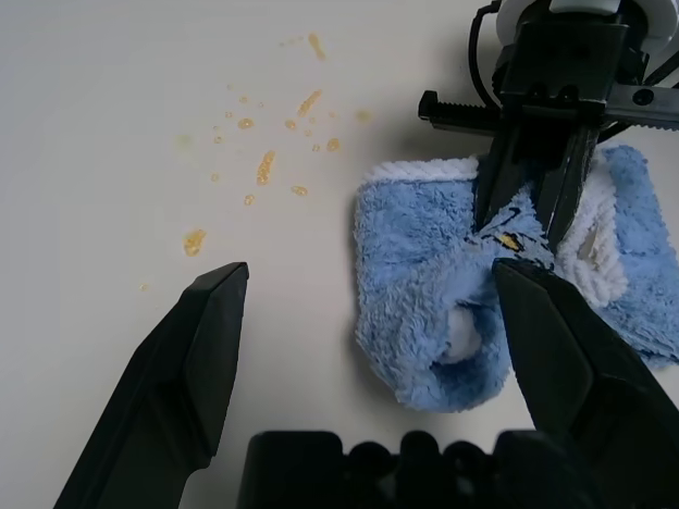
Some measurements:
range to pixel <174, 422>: 8.1 cm
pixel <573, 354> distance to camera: 8.6 cm
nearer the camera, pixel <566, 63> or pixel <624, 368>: pixel <624, 368>
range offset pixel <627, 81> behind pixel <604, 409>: 9.7 cm
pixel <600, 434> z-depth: 8.1 cm
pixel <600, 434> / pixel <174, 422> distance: 8.1 cm
